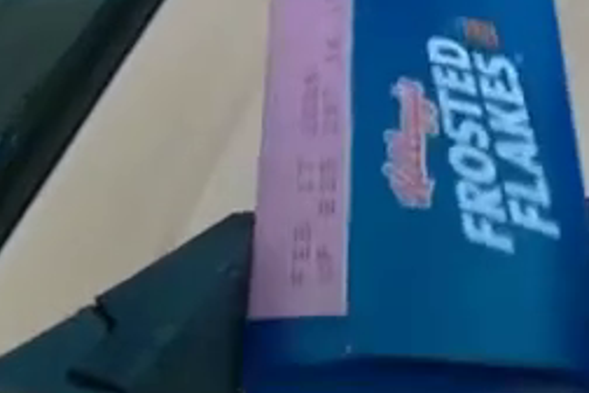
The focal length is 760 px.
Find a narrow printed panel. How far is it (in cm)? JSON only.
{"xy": [307, 148], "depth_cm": 9.9}
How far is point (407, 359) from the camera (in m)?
0.083
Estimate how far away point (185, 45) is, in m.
0.269
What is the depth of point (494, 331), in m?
0.084
